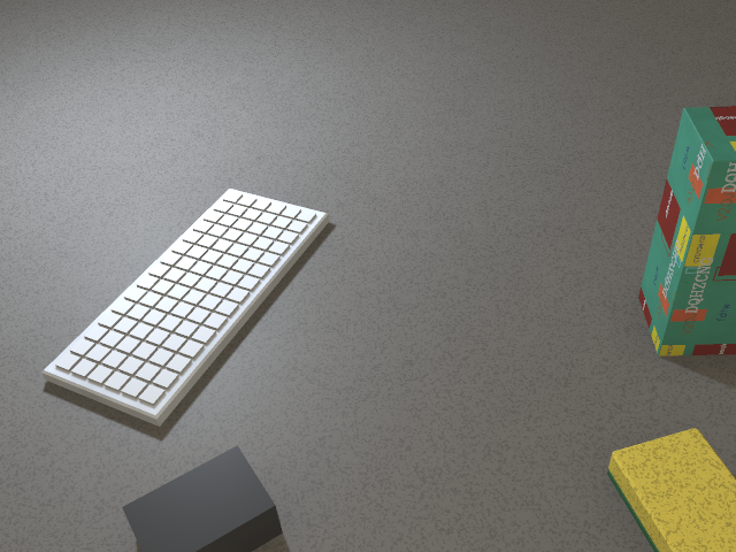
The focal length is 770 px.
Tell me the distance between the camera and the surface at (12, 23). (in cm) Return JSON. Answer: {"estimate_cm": 130.7}
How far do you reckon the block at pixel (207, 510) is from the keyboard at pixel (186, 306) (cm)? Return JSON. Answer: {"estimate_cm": 24.0}
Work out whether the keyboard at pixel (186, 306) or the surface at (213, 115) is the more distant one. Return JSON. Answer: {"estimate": "surface at (213, 115)"}
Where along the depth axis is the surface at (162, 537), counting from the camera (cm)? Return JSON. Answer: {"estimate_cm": 52.8}
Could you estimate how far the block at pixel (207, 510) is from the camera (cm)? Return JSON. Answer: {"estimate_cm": 54.2}
